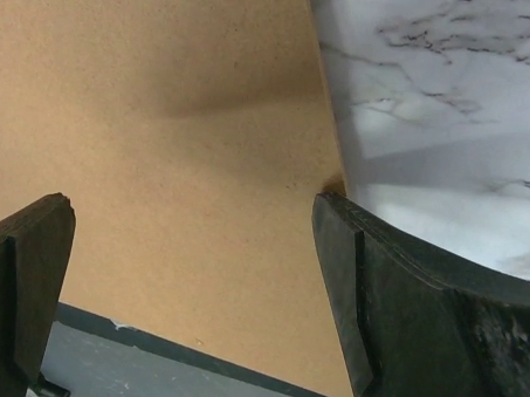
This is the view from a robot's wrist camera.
- How far should the hand move laterally to line up with the brown backing board at column 87, row 29? A rough figure will do.
- left: 4 cm
- Along the gripper's forward direction, how far do the fingertips have left to the brown backing board at column 87, row 29? A rough figure will do.
- approx. 5 cm
